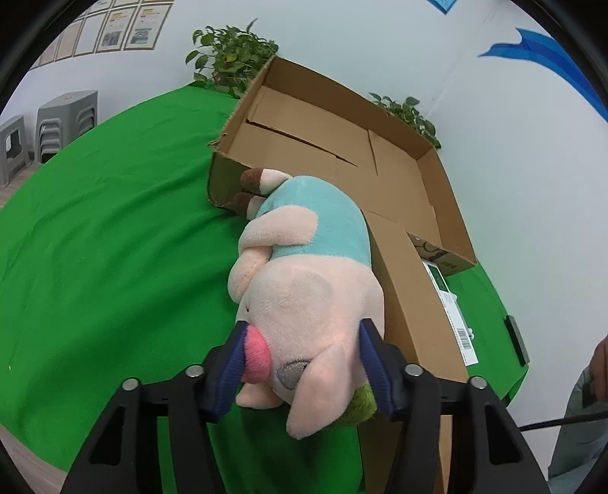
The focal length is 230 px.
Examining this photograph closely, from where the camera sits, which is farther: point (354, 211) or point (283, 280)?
point (354, 211)

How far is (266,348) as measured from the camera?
10.9 centimetres

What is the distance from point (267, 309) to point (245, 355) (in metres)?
0.03

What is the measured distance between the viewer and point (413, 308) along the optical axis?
17.1cm

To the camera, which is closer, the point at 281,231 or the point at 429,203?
the point at 281,231

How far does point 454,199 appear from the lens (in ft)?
1.35

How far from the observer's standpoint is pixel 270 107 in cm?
35.9

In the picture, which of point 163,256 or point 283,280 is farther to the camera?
point 163,256

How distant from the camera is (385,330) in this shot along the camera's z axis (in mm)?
174

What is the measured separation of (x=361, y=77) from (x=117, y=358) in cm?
131.0

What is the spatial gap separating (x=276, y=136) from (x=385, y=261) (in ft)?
0.88

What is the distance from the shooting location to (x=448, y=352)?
0.15m

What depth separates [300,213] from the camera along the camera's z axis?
0.499 ft

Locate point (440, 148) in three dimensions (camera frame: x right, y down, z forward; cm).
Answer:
(65.5, -55.2, 91.3)

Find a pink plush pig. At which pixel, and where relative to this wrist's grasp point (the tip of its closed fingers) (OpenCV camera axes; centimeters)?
(304,288), offset (-0.1, -2.1, -1.5)

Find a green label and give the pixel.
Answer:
(452, 307)

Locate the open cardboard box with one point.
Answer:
[342, 144]

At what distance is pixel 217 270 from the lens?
0.19 metres

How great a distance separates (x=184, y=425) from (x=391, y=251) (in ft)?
0.68

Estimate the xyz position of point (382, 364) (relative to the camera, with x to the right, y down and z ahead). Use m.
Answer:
(0.029, 0.041, 0.081)
